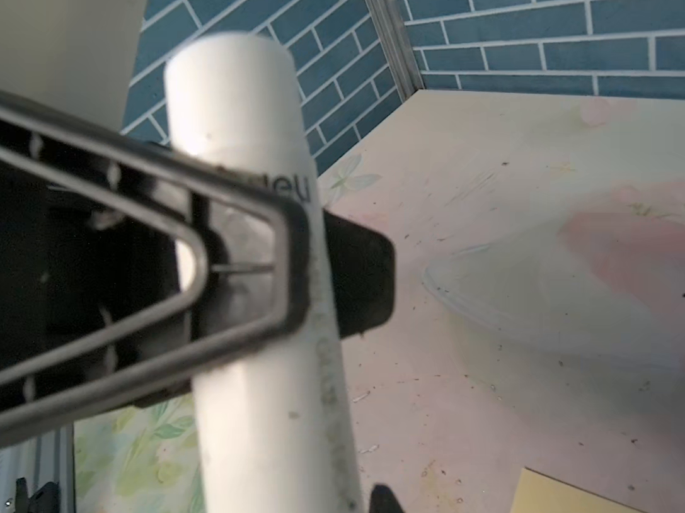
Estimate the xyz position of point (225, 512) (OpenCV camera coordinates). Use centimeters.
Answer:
(-1.7, 3.4, 5.9)

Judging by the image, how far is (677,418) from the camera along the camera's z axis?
0.890ft

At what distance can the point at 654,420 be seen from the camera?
0.28 m

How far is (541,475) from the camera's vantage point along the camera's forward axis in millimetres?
276

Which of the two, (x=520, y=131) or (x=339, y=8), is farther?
(x=339, y=8)

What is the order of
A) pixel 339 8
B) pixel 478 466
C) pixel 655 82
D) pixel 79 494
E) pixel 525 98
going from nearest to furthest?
pixel 478 466
pixel 79 494
pixel 655 82
pixel 525 98
pixel 339 8

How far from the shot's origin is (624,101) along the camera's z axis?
0.50 meters

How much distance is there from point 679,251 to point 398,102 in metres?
0.55

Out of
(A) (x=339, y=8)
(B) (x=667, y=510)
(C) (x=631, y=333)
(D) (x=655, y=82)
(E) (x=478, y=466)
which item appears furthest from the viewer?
(A) (x=339, y=8)

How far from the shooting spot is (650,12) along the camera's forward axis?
46.1 cm

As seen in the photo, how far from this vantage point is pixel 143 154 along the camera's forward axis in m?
0.06

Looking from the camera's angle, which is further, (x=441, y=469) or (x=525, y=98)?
(x=525, y=98)

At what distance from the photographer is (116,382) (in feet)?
0.19

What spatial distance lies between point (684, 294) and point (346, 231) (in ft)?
1.11

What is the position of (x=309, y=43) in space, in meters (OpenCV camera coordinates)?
(-0.055, -0.314, 0.680)

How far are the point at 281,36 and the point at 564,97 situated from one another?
1.302 feet

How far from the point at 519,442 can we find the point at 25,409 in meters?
0.30

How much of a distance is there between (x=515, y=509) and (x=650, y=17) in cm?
45.9

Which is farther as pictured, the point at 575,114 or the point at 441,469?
the point at 575,114

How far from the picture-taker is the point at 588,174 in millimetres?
442

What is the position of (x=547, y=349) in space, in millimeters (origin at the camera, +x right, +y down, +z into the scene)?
(150, 65, 333)

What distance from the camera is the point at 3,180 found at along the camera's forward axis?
0.236 feet

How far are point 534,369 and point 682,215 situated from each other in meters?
0.17
